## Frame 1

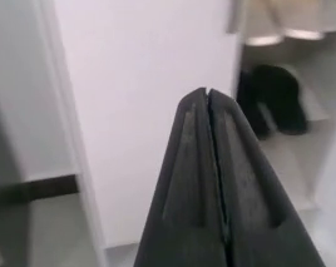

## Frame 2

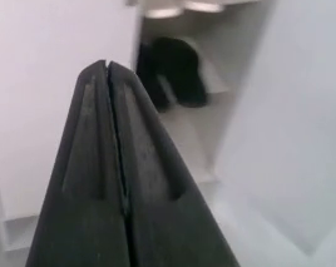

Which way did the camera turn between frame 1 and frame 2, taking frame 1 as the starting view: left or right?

right

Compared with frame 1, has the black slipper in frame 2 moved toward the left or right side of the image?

left

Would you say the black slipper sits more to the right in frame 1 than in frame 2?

yes

